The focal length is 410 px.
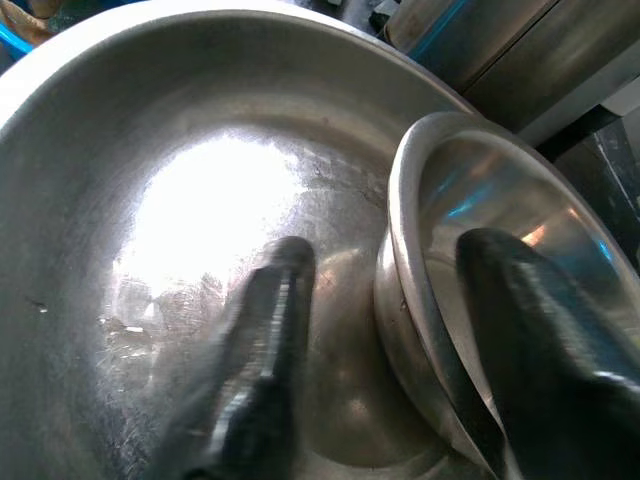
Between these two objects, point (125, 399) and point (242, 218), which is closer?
point (125, 399)

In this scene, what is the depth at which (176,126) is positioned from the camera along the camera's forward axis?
0.12 meters

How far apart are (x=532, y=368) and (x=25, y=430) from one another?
3.54 inches

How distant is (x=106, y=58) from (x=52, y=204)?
37 millimetres

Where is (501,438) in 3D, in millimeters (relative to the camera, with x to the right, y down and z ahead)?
(34, 39, 74)

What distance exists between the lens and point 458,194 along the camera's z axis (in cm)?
14.9

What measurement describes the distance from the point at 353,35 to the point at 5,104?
0.10 metres

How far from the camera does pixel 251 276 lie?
83mm

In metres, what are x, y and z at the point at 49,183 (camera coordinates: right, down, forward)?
(-0.058, -0.011, 0.086)

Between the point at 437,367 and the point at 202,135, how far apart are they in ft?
0.32

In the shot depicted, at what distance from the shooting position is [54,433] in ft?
0.25

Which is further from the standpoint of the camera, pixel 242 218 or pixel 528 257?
pixel 242 218

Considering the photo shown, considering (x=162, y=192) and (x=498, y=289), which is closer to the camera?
(x=498, y=289)

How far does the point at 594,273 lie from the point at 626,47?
9.3 cm

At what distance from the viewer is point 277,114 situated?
0.14 m

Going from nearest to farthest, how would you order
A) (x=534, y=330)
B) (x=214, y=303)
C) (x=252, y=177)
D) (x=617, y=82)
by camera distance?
(x=534, y=330) < (x=214, y=303) < (x=252, y=177) < (x=617, y=82)

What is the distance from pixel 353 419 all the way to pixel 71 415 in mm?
69

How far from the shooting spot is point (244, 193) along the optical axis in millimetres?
129

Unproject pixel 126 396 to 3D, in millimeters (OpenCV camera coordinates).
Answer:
(-43, 37, 89)

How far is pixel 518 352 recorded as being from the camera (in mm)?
66

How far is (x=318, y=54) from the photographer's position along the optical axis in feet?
0.44

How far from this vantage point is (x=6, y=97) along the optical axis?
0.08 m

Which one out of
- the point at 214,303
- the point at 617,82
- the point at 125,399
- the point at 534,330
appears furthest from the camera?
the point at 617,82
